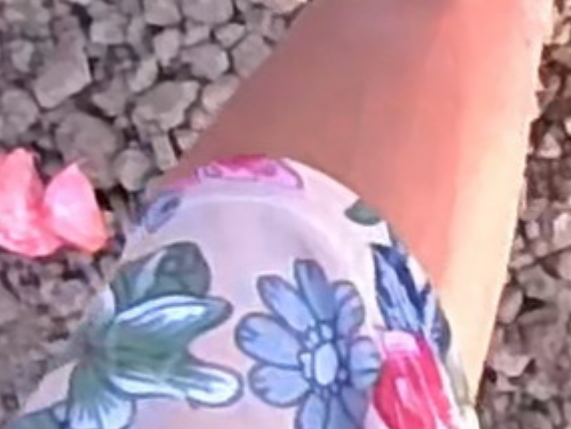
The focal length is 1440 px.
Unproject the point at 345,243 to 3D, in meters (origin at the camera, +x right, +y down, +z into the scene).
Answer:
(0.010, 0.005, 0.244)

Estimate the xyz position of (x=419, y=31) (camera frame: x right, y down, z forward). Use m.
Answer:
(0.027, -0.037, 0.292)

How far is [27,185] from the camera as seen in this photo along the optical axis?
17.89 inches

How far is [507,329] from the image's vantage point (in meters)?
0.444

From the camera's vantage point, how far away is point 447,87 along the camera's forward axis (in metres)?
0.282

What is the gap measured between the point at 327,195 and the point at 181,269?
1.19 inches

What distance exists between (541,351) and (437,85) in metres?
0.180

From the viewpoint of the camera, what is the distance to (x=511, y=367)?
1.471 ft

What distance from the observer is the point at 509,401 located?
17.88 inches

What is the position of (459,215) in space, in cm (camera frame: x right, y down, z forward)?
(3.3, 0.0, 27.1)

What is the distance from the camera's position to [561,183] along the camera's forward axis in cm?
44.7

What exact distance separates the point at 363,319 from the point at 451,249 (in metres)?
0.038

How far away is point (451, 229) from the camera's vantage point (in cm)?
26.7

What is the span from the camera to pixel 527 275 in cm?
44.0

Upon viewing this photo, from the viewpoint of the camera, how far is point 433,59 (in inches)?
11.31

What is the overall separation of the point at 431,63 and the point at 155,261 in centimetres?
7.8
